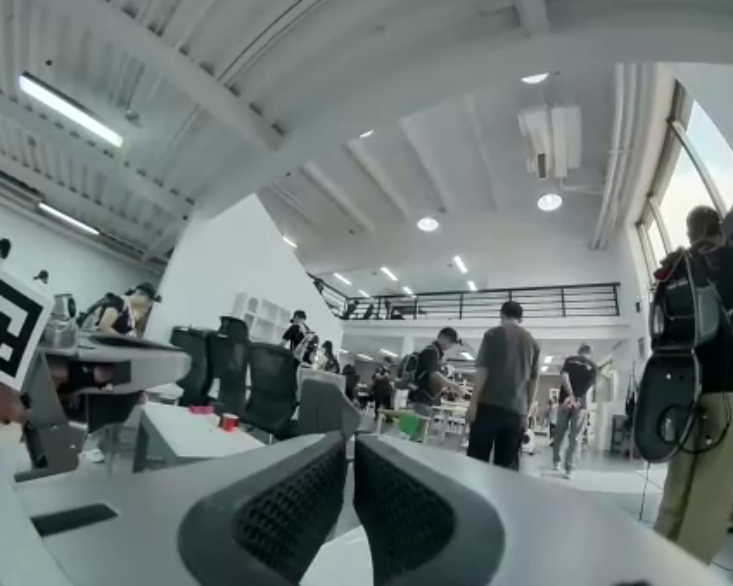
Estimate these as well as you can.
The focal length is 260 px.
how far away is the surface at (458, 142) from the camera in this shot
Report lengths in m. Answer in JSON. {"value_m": 5.22}
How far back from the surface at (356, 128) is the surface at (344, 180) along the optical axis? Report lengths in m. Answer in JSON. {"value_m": 5.12}
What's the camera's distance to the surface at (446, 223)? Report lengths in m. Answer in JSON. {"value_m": 7.46}
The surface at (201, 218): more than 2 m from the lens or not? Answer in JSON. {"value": true}
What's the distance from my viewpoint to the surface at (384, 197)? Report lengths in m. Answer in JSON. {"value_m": 7.20}
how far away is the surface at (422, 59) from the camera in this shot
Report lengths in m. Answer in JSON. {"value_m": 1.24}
